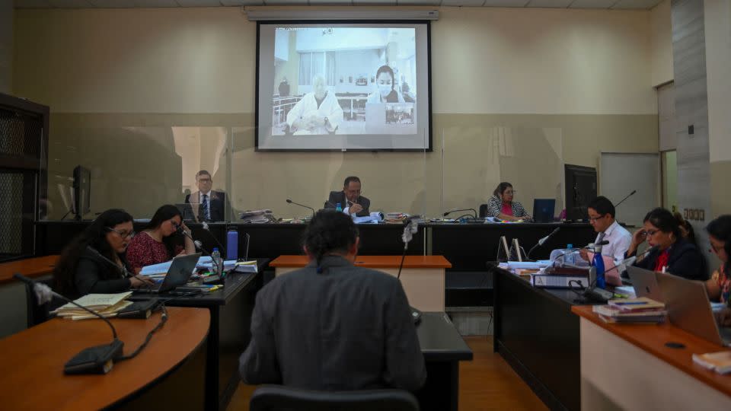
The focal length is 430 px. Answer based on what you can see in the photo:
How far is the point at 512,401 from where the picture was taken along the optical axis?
2703 mm

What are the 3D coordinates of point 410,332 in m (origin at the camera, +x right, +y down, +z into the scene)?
(0.13, 0.36, 1.22)

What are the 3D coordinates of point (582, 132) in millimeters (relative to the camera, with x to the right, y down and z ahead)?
(2939, -997, 5828)

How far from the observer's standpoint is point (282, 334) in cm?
124

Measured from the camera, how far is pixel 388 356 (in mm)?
1207

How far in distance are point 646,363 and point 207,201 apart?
3990 mm

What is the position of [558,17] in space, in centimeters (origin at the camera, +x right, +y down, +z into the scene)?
(263, -257, 586)

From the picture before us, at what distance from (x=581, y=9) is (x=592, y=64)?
768 mm

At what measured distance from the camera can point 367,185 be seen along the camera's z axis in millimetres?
5758

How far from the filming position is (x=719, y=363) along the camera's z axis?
128 cm

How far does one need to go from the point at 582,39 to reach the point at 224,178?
199 inches

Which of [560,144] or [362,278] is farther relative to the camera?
[560,144]

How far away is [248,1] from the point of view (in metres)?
5.64

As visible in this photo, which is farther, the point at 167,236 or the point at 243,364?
the point at 167,236

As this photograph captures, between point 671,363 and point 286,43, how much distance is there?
18.0 ft

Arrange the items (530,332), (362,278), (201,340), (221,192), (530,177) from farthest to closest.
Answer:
1. (530,177)
2. (221,192)
3. (530,332)
4. (201,340)
5. (362,278)

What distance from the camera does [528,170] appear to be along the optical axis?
18.4 feet

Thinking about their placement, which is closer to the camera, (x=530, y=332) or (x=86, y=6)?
(x=530, y=332)

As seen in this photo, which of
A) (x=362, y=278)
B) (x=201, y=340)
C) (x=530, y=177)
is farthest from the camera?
(x=530, y=177)

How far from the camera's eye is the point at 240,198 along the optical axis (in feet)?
16.4

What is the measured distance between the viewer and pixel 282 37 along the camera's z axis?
5.73m

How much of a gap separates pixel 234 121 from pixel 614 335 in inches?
201

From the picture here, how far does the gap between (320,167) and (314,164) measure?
92mm
